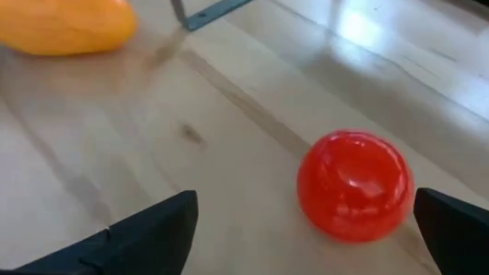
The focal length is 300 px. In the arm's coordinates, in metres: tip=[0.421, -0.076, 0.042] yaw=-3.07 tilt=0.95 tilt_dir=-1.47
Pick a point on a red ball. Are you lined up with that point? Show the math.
Red ball: at (354, 185)
Going straight down, the gripper lands at: (310, 248)
Gap right in the picture ≈ 0.019 m
Gap up in the picture ≈ 0.016 m
Picture right, in the arm's axes = (cos(yaw), sin(yaw)) = (cos(-3.07), sin(-3.07)) = (-0.997, -0.072)
Picture up, in the arm's axes = (-sin(yaw), cos(yaw)) = (0.072, -0.997)
Move = gap right · picture right + gap up · picture up = 0.019 · (-0.997, -0.072) + 0.016 · (0.072, -0.997) = (-0.018, -0.017) m
Target = tip + move = (0.421, -0.076) + (-0.018, -0.017) = (0.403, -0.093) m
Distance to move = √((-0.018)² + (-0.017)²) = 0.025 m
Lined up (within 0.02 m)? 0.025 ≥ 0.02, so no
